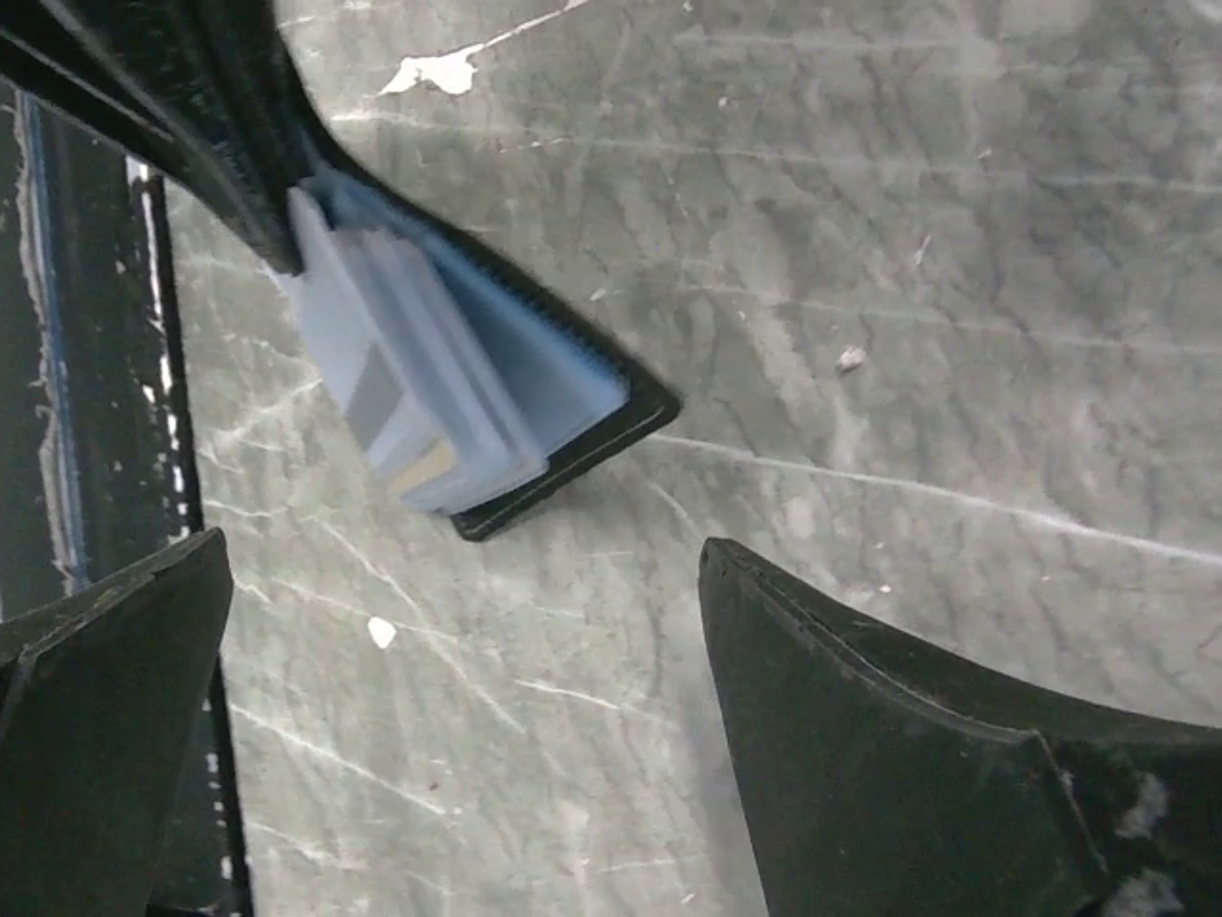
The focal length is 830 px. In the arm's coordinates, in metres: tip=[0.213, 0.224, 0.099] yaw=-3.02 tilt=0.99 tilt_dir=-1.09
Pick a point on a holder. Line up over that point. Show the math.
Holder: pixel (487, 383)
Going straight down, the gripper lands at: (626, 529)
Gap right in the picture ≈ -0.002 m
Gap up in the picture ≈ 0.033 m
Picture right, in the arm's axes = (cos(yaw), sin(yaw)) = (cos(-3.02), sin(-3.02)) = (-0.993, -0.121)
Picture up, in the arm's axes = (-sin(yaw), cos(yaw)) = (0.121, -0.993)
Move = gap right × picture right + gap up × picture up = -0.002 × (-0.993, -0.121) + 0.033 × (0.121, -0.993) = (0.006, -0.033) m
Target = tip + move = (0.213, 0.224) + (0.006, -0.033) = (0.219, 0.191) m
Distance to move = √(0.006² + (-0.033)²) = 0.034 m
Lined up already (within 0.02 m)? 0.034 ≥ 0.02, so no
